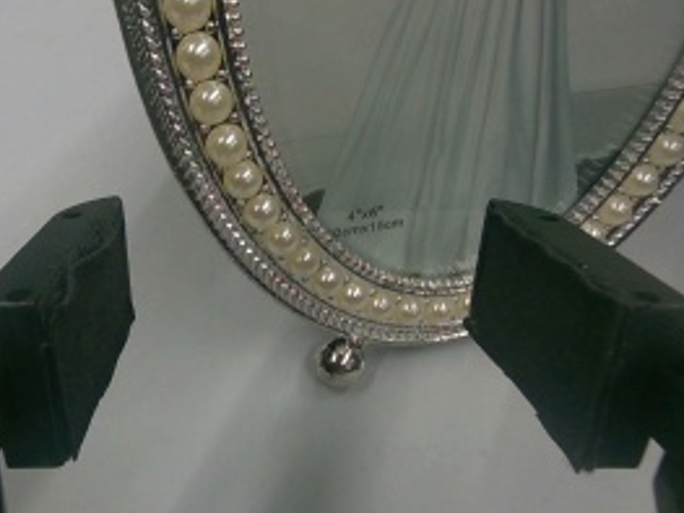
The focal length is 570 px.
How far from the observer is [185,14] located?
0.079 m

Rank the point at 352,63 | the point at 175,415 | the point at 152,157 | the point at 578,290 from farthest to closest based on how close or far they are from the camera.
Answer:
the point at 152,157 > the point at 175,415 > the point at 352,63 > the point at 578,290

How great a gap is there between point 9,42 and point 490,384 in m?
0.209

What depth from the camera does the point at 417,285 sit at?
125 millimetres

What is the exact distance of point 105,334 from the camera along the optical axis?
83mm

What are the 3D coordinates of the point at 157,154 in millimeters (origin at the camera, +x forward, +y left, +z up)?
(179, 61, 33)

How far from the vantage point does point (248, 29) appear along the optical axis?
86 mm

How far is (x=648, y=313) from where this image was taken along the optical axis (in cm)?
7.5

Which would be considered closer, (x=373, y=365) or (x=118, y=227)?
(x=118, y=227)

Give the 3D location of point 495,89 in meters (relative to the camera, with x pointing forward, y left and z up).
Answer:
(0.126, -0.032, 0.035)

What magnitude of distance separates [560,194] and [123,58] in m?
0.161

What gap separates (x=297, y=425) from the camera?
0.135 meters

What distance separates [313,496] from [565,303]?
0.074 meters

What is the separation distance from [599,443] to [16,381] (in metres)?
0.077

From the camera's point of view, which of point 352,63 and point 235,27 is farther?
point 352,63

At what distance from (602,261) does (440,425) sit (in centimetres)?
7.0

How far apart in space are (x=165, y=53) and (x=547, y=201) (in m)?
0.093

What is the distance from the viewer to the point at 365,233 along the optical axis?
125 millimetres

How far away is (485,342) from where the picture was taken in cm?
10.2

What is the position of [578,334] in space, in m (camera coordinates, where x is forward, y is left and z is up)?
(0.081, -0.032, -0.011)

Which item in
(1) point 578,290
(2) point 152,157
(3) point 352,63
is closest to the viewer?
(1) point 578,290

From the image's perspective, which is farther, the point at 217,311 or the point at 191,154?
the point at 217,311

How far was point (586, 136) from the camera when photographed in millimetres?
134
